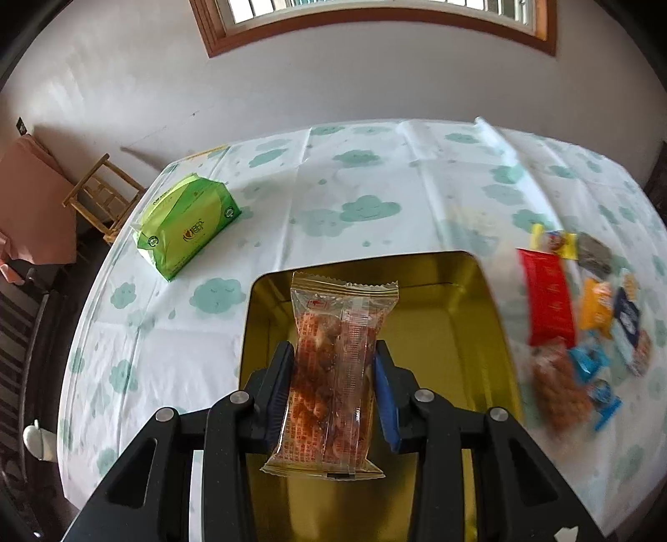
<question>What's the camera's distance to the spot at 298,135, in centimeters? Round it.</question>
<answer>42 centimeters.</answer>
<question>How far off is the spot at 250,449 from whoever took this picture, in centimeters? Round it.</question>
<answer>About 6 centimeters from the camera.</answer>
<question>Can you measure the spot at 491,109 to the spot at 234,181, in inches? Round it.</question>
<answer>Around 46 inches, point to point.</answer>
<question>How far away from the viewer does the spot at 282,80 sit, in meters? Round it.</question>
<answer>Roughly 0.81 meters.</answer>
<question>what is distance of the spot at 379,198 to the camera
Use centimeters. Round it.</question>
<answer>Maybe 29 centimeters.</answer>
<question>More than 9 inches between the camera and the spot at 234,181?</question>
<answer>Yes.</answer>
